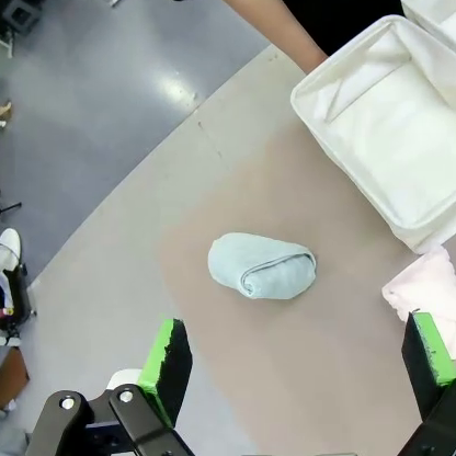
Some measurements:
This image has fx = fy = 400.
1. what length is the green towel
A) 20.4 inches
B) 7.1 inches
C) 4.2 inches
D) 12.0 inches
B) 7.1 inches
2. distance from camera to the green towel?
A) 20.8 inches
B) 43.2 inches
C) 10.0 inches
A) 20.8 inches
